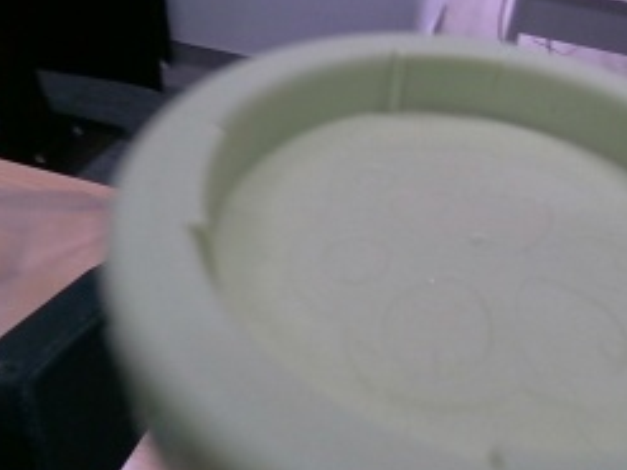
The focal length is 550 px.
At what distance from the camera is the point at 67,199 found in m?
0.36

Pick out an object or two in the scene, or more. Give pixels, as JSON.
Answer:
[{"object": "pale green round lid", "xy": [493, 303]}]

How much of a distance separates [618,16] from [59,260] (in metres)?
1.58

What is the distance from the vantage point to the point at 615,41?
145.7 centimetres

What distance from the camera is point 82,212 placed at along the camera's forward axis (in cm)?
34.7

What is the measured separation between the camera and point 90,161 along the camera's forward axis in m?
1.45

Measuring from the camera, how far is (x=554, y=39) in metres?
1.50

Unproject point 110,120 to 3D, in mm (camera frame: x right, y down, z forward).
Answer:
(-556, -317, 1609)

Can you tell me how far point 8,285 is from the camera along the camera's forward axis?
30.7 cm

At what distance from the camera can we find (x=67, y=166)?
1.43 meters

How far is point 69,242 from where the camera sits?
0.33 meters

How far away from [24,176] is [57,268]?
96 millimetres

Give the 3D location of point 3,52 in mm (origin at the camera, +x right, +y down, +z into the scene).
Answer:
(-671, -400, 1297)
